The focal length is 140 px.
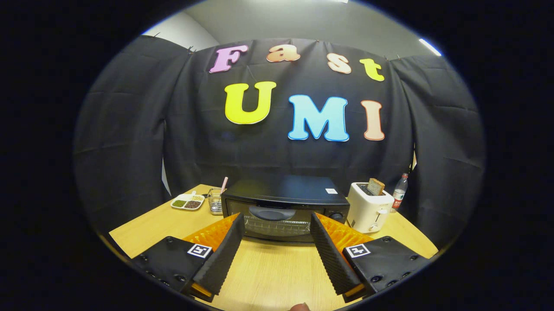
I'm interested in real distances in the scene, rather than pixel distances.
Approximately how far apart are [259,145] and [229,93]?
46.7cm

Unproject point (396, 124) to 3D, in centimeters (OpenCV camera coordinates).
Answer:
(80.0, -26.5, 68.2)

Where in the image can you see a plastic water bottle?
(399, 192)

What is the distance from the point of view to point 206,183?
88.9cm

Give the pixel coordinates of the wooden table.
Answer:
(268,272)

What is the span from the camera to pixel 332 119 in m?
0.769

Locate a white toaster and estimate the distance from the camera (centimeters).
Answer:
(369, 207), 33.9 centimeters

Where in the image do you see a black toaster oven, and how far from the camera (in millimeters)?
(283,203), 298 millimeters

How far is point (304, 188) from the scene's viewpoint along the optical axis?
38.7cm

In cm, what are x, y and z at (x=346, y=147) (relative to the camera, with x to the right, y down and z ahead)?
(40.0, -7.3, 78.1)

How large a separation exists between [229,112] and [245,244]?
2.724 feet

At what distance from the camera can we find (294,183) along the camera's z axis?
1.414 feet

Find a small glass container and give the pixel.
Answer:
(215, 201)

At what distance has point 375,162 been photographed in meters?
0.765

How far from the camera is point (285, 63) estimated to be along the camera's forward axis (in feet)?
2.428

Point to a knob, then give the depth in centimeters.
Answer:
(336, 215), 28.2 centimeters

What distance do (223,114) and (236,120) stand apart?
0.115m

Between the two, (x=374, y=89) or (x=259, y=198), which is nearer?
(x=259, y=198)

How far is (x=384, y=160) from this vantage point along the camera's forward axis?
737 millimetres

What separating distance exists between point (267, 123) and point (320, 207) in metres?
0.658

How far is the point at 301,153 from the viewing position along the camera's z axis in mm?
813
